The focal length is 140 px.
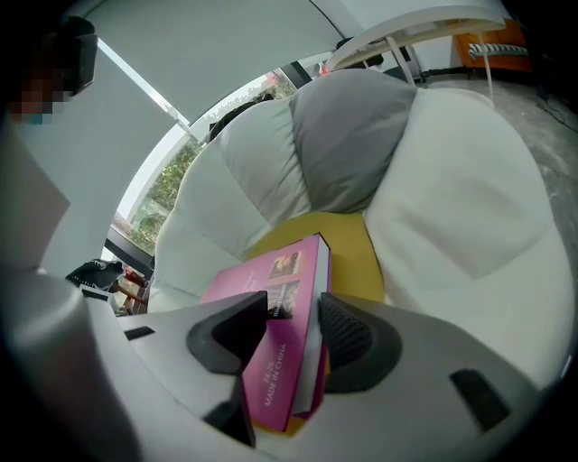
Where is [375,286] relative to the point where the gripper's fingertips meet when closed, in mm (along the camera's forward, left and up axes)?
(22, -96, -11)

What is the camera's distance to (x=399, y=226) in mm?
125

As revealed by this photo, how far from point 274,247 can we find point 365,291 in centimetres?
19.4

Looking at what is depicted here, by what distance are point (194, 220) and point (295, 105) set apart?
1.262ft

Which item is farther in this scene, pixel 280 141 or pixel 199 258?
pixel 199 258

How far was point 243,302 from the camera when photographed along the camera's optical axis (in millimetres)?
74

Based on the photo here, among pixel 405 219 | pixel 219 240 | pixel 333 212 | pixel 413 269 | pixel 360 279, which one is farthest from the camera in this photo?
pixel 219 240

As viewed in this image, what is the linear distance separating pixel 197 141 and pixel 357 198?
0.827 meters

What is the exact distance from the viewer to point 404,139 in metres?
0.136

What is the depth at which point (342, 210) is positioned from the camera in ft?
0.746

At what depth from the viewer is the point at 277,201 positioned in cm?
30.6

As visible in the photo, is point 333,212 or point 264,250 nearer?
point 333,212

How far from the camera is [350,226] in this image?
0.203m

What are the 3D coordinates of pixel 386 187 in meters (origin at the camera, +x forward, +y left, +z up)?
(0.158, -0.126, 0.055)

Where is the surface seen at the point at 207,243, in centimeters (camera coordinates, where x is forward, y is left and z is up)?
(34.5, 24.2, -4.3)

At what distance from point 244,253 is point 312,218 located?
0.207m

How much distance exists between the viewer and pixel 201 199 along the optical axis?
0.328 metres

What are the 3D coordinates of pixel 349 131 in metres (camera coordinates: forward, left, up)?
(0.165, -0.082, 0.141)

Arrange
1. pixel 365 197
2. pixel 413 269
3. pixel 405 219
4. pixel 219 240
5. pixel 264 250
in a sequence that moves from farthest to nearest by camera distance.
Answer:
pixel 219 240 > pixel 264 250 > pixel 365 197 > pixel 405 219 > pixel 413 269

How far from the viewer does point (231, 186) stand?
32.3 centimetres

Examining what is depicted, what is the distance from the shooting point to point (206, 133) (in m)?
0.571

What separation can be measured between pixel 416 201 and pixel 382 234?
54 mm

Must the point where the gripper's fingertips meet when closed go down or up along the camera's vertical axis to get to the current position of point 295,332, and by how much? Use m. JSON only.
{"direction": "down", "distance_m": 0.020}

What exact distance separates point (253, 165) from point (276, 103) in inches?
6.44

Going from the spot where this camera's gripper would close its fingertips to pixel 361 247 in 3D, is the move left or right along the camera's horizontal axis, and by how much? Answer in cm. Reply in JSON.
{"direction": "right", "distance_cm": 9.7}

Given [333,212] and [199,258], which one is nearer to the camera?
[333,212]

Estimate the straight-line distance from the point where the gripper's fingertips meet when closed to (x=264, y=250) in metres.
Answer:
0.202
